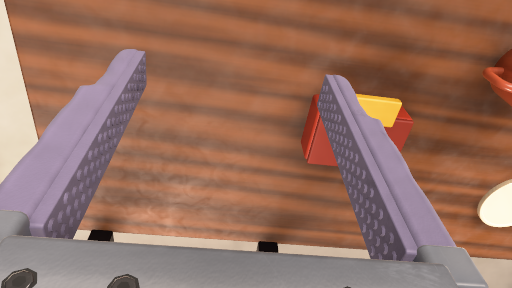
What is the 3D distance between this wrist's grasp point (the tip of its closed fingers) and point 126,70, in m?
0.05

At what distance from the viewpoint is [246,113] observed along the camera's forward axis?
54.0cm

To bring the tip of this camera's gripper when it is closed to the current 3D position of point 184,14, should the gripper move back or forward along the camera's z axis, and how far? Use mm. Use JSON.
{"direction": "forward", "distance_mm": 287}

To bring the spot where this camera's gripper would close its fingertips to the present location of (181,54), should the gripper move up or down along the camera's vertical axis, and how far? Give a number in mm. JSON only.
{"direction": "up", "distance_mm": 92}

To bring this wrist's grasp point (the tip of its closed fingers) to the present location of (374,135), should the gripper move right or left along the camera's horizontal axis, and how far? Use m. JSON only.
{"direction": "right", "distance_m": 0.051}

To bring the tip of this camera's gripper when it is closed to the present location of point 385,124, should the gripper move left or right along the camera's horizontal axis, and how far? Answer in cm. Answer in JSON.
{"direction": "right", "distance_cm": 18.6}

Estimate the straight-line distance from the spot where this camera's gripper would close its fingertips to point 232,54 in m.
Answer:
0.33

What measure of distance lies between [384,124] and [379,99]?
0.131ft

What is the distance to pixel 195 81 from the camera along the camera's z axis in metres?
0.51

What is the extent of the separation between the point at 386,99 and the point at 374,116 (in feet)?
0.09

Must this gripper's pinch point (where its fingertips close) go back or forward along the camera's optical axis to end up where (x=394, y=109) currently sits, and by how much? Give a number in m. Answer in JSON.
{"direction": "forward", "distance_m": 0.307}

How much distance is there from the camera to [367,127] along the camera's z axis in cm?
12.8

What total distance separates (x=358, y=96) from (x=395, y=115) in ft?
0.20

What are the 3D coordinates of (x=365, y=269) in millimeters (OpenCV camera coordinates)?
(20, 23, 65)

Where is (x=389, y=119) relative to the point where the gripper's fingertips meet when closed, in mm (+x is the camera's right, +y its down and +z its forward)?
(190, -3, 316)

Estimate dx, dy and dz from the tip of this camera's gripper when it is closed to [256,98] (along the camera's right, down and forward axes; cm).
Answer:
(1.0, -3.7, 36.0)

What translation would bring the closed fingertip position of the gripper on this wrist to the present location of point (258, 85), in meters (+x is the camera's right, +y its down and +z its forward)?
(0.013, -0.055, 0.348)

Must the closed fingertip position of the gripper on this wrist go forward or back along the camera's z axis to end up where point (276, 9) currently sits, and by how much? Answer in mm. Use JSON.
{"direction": "forward", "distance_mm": 288}

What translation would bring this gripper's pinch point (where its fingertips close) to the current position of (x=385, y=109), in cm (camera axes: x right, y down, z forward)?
(18.1, -1.6, 30.7)

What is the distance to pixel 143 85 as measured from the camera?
0.509ft
